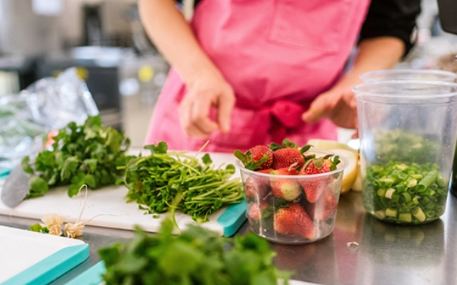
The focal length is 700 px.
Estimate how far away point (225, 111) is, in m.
0.91
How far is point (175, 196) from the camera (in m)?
0.79
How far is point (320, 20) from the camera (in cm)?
104.6
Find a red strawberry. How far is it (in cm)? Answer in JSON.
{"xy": [314, 182], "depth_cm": 70.2}
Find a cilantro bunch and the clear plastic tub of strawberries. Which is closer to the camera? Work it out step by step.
Cilantro bunch: pixel (180, 184), depth ~ 78.5 cm
Clear plastic tub of strawberries: pixel (291, 190), depth ~ 69.7 cm
Compare the depths: 69.7 < 78.5
Closer: clear plastic tub of strawberries
